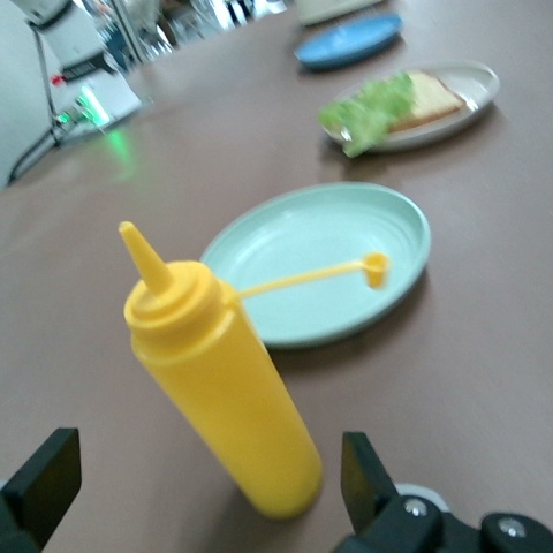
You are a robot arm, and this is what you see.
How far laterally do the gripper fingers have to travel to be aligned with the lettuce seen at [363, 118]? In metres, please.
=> Close to 0.146 metres right.
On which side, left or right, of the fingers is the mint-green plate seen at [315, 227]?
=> Looks like right.
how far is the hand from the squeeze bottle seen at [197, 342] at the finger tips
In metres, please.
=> Estimated at 0.037 metres.
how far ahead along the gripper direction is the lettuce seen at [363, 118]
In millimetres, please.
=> 354 millimetres.
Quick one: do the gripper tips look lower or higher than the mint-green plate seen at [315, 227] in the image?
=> The gripper tips are lower in the image.
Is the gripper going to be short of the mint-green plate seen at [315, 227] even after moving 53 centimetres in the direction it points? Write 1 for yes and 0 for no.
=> 0
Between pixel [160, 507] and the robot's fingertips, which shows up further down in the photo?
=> Pixel [160, 507] is further down in the photo.
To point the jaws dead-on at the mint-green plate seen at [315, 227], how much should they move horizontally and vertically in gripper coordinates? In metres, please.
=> It's 0.081 metres right and 0.077 metres up in the gripper's frame.
